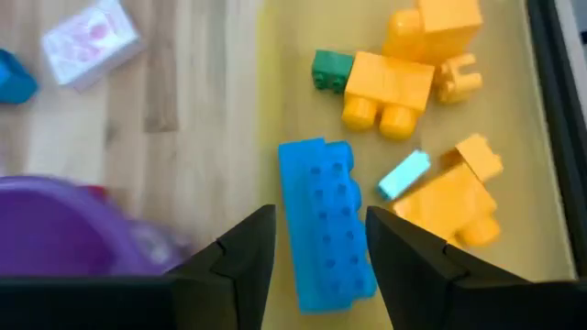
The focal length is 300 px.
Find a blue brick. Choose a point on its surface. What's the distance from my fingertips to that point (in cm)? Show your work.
Where the fingertips would meet: pixel (322, 217), depth ≈ 10.9 cm
Blue brick: pixel (326, 220), depth ≈ 21.1 cm
Forward = object depth − fingertip depth = 21.1 − 10.9 = 10.2 cm
Right of the fingertips ≈ 1.3 cm
Down from the fingertips ≈ 2.0 cm
Distance = √(forward² + right² + down²) = √(10.2² + 1.3² + 2.0²) = 10.5 cm
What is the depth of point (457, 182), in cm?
21.2
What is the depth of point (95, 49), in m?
0.30
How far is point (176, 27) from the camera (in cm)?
31.7
